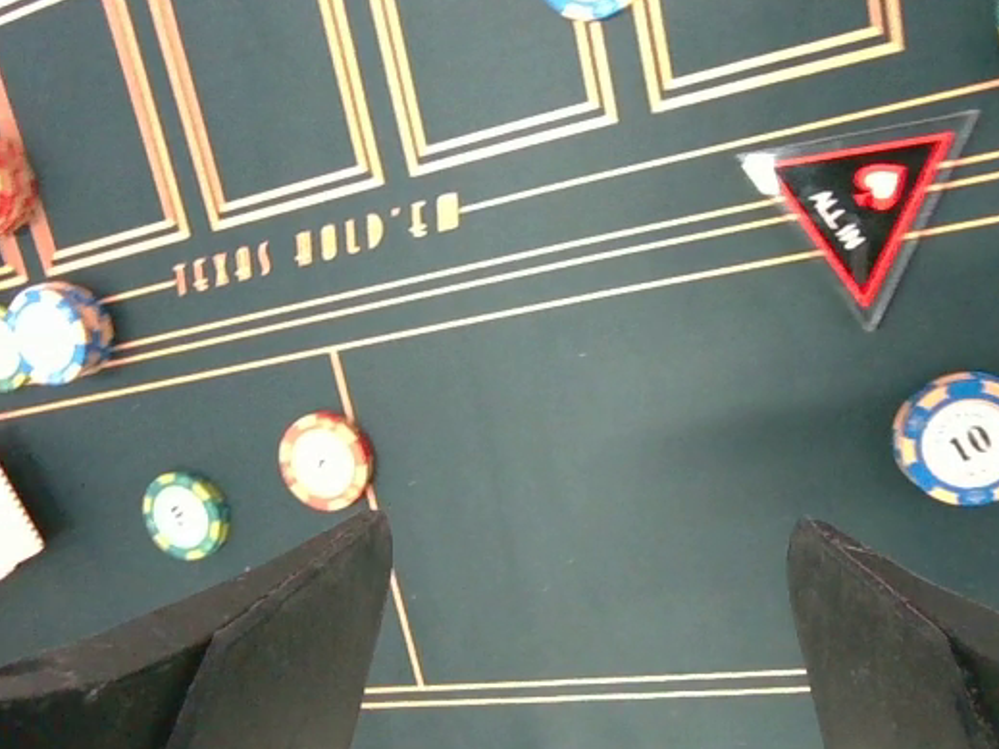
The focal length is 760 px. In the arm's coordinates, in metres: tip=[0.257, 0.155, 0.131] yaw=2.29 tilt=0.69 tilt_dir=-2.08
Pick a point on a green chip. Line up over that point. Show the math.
Green chip: pixel (187, 515)
Where the gripper would land: (691, 408)
Gap right in the picture: about -0.220 m
Gap up in the picture: about -0.059 m
Picture right, in the arm's axes = (cos(yaw), sin(yaw)) = (cos(2.29), sin(2.29)) = (-0.659, 0.752)
Picture up, in the arm's axes = (-sin(yaw), cos(yaw)) = (-0.752, -0.659)
Move = gap right * picture right + gap up * picture up = -0.220 * (-0.659, 0.752) + (-0.059) * (-0.752, -0.659) = (0.189, -0.127) m
Target = tip + move = (0.257, 0.155) + (0.189, -0.127) = (0.446, 0.028) m
Distance to move = sqrt(0.189^2 + (-0.127)^2) = 0.228 m
Lined up before moving (within 0.02 m)? 0.228 >= 0.02, so no
